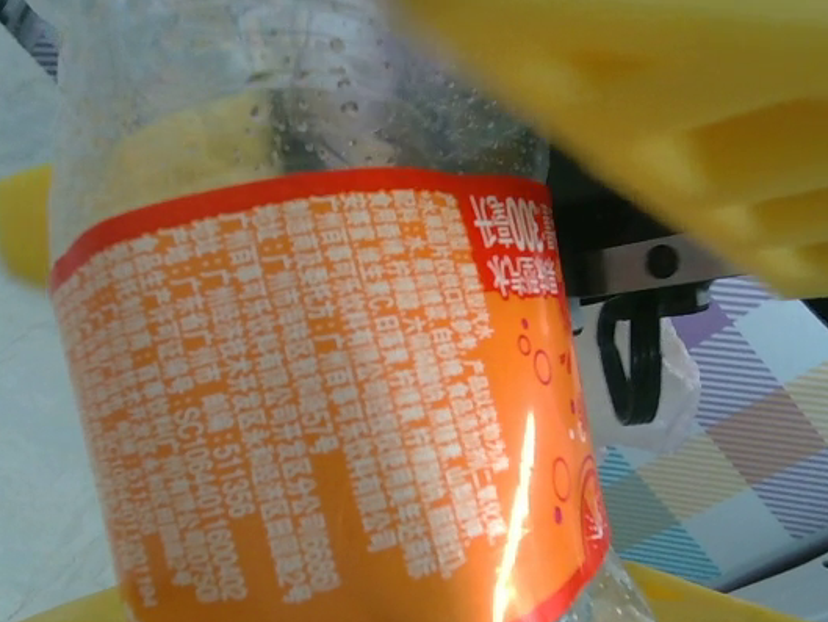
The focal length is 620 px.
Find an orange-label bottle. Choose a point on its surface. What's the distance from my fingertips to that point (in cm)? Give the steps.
Where the fingertips would meet: at (404, 598), depth ≈ 9.3 cm
Orange-label bottle: at (326, 375), depth ≈ 5.0 cm
Forward = object depth − fingertip depth = 5.0 − 9.3 = -4.3 cm
Right of the fingertips ≈ -0.7 cm
Down from the fingertips ≈ -3.4 cm
Straight-line distance = √(forward² + right² + down²) = √((-4.3)² + (-0.7)² + (-3.4)²) = 5.5 cm
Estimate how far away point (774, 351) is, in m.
0.566
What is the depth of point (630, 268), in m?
0.119
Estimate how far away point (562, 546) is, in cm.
5.7
